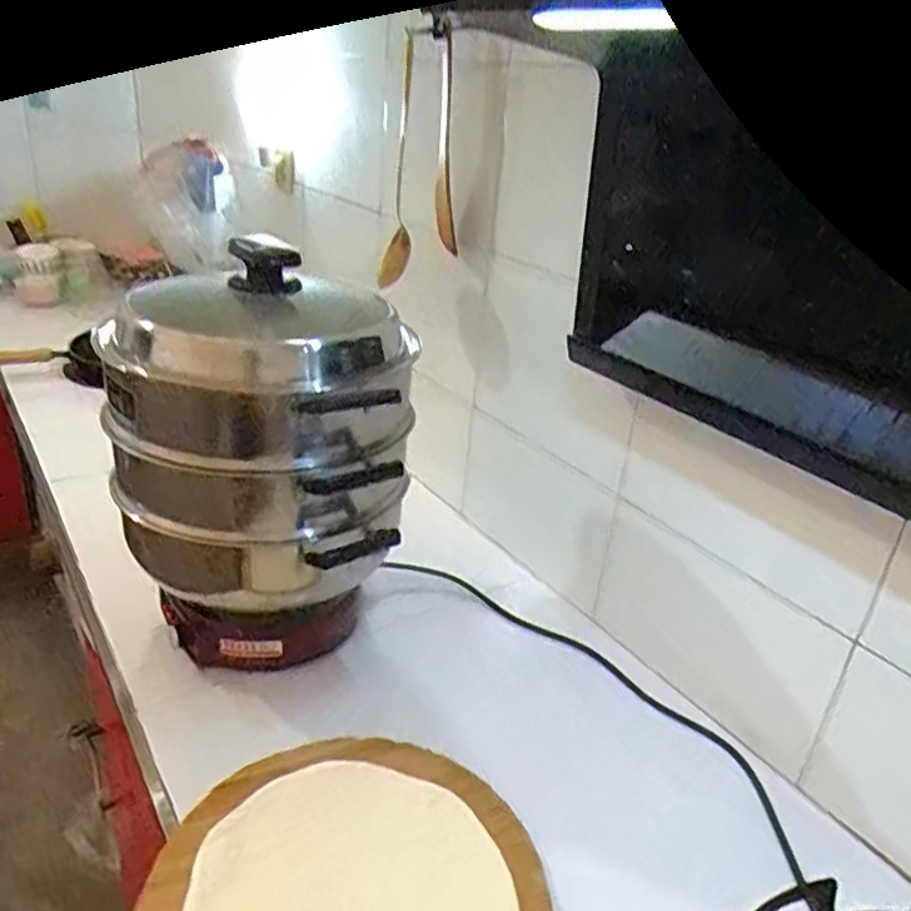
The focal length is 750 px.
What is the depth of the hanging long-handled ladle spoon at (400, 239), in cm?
108.5
